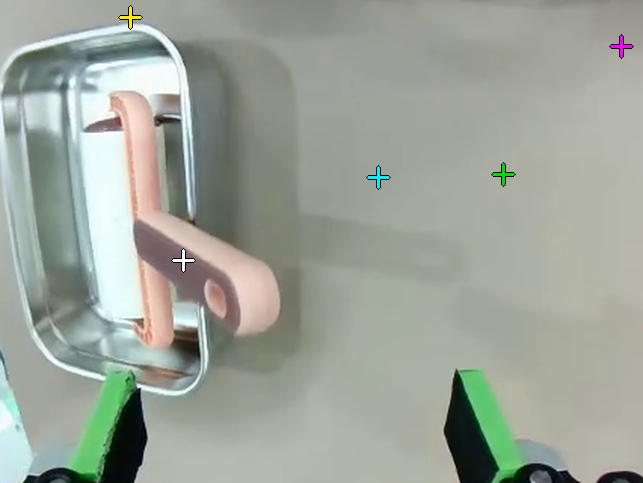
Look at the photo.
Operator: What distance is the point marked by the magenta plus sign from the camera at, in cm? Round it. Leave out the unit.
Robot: 21
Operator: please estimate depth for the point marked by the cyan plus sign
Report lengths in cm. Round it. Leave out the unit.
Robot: 27
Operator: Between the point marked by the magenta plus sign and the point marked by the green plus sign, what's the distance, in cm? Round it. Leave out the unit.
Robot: 8
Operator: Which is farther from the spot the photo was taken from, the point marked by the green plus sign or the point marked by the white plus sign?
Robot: point marked by the green plus sign
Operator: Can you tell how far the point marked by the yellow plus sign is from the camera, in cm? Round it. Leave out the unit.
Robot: 28
